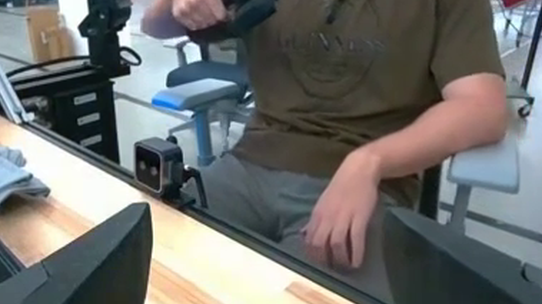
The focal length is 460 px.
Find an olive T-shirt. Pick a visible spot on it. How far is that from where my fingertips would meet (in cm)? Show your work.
Where the fingertips would meet: pixel (267, 223), depth ≈ 11.0 cm
Olive T-shirt: pixel (378, 32), depth ≈ 64.7 cm
Forward = object depth − fingertip depth = 64.7 − 11.0 = 53.7 cm
Right of the fingertips ≈ 20.6 cm
Down from the fingertips ≈ -17.5 cm
Distance = √(forward² + right² + down²) = √(53.7² + 20.6² + (-17.5)²) = 60.1 cm
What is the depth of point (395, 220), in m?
0.097
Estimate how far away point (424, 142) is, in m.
0.566
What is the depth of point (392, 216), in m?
0.099
